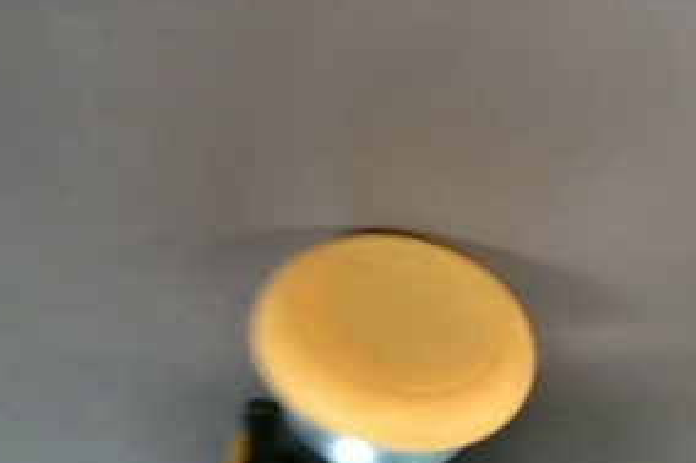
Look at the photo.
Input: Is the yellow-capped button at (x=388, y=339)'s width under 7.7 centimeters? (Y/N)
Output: Y
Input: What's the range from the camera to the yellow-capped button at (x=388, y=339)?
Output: It's roughly 12.7 centimeters from the lens.
